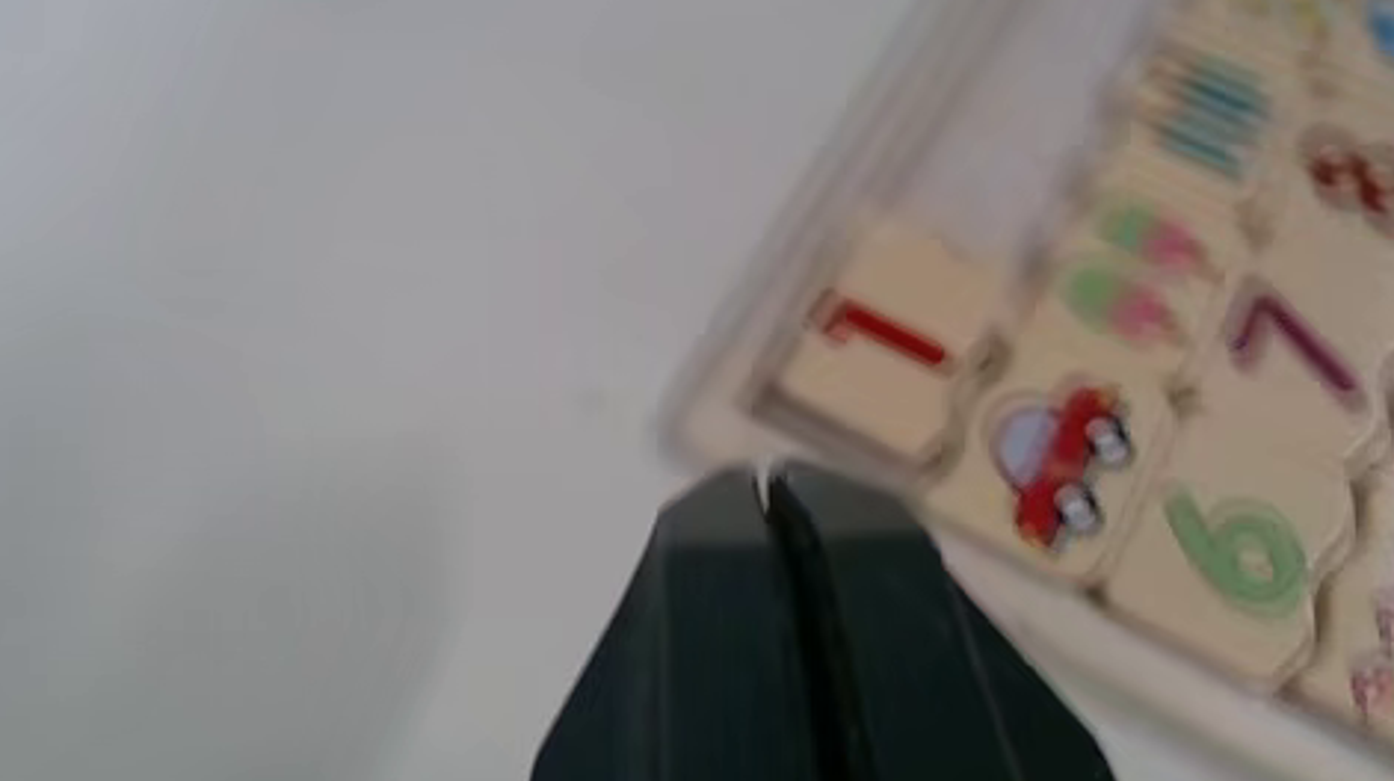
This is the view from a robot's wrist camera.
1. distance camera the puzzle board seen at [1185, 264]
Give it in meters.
0.177 meters
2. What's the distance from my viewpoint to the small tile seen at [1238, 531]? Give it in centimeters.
16.0 centimeters
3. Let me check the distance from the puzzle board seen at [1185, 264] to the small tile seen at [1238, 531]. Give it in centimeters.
4.2 centimeters
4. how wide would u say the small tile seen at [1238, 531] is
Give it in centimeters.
2.5 centimeters
